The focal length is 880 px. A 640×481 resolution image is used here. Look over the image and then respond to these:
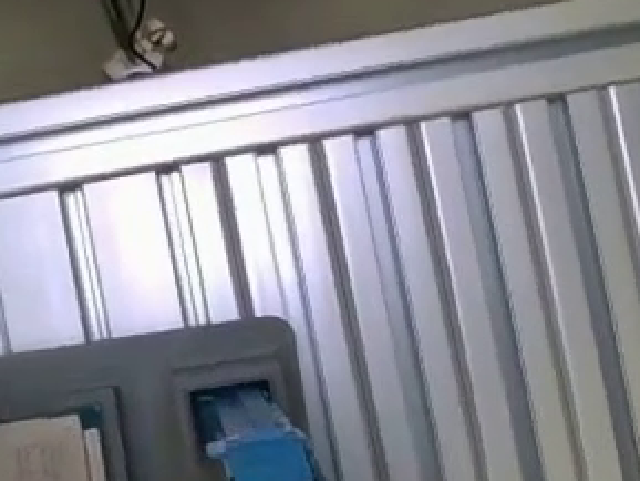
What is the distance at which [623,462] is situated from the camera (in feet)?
1.179

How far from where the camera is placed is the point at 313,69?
0.351m

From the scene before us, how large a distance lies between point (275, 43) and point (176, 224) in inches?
35.54

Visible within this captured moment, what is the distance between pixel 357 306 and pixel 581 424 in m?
0.101

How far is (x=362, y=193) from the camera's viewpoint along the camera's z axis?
0.351 meters

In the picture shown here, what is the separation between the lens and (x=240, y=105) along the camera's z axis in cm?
34.9

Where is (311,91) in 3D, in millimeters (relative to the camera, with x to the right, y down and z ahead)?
(-4, -60, 354)

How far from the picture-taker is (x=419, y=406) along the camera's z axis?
0.350 metres

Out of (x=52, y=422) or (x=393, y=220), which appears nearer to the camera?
(x=52, y=422)

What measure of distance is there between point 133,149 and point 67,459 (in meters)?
0.121

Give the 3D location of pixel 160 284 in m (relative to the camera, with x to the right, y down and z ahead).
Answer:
(-0.063, 0.017, 0.338)

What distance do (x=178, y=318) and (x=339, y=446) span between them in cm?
8.1

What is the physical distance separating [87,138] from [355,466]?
0.167 metres

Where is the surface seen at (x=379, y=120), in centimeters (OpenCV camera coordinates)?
(2.3, -4.8, 35.4)

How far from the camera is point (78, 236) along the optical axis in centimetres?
33.6

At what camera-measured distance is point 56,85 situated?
118.3cm

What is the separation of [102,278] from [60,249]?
0.020m

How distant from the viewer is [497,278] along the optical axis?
35.9 centimetres

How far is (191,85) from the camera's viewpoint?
13.55 inches

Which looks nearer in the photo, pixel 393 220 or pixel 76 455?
pixel 76 455
